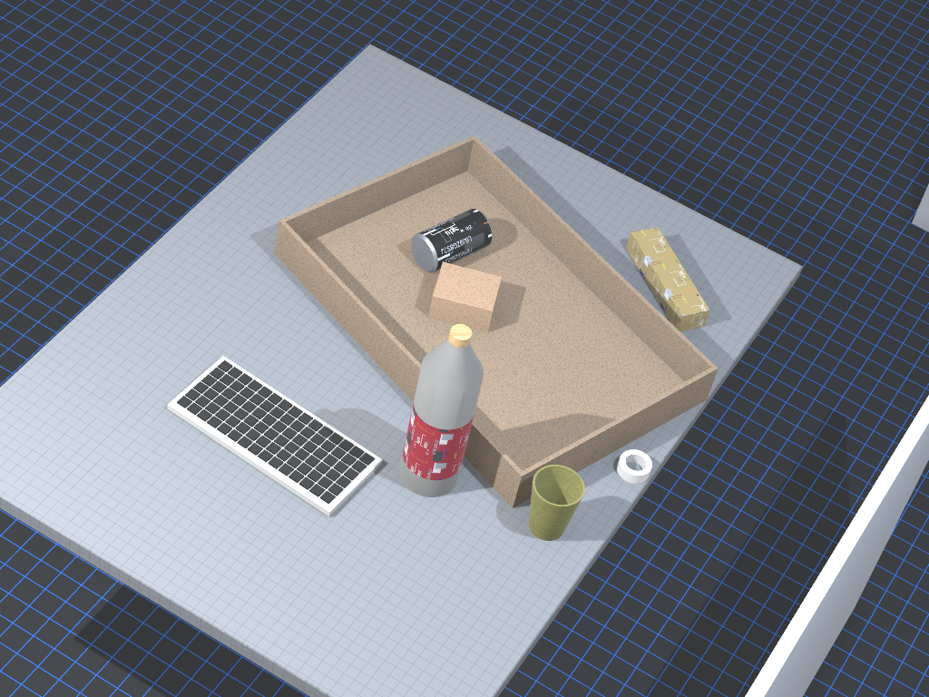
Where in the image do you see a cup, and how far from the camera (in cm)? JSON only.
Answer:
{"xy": [553, 500], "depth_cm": 311.2}

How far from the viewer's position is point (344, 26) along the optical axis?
16.185 ft

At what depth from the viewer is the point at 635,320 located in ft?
11.109

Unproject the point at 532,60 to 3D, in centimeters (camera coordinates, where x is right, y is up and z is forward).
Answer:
(15.7, 66.9, 495.8)

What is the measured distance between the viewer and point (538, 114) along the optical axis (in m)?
4.832

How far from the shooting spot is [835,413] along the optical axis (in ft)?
14.290

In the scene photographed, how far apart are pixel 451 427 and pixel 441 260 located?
0.457 metres

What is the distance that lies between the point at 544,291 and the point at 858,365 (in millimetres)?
1245

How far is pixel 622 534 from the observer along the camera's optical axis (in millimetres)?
4059

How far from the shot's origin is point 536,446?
10.532 feet

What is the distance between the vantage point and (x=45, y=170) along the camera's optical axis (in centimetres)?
447.0

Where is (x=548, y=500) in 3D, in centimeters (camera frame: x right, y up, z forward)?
(12.2, -22.1, 311.3)

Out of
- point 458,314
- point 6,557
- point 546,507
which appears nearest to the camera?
point 546,507

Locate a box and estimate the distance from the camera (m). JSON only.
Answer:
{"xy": [668, 279], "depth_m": 3.441}

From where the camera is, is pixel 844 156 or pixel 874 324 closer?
pixel 874 324

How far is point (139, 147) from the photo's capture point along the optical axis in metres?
4.559

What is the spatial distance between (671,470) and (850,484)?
36.4 centimetres

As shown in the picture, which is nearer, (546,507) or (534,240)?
(546,507)

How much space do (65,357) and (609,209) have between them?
0.962 meters
